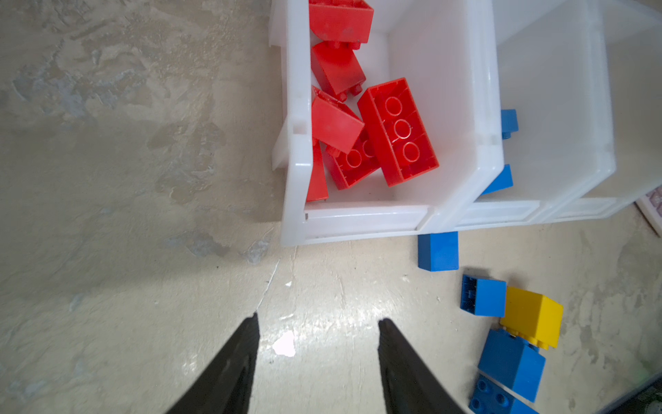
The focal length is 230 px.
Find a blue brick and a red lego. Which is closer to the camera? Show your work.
Blue brick: at (511, 360), depth ≈ 21.1 cm
Red lego: at (387, 107), depth ≈ 16.5 cm
Comparison: 16.5 < 21.1
Answer: red lego
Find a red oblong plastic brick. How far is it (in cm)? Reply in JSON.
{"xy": [341, 19], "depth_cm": 15.7}
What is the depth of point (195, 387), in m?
0.062
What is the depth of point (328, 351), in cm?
18.4
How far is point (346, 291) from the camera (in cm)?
19.1
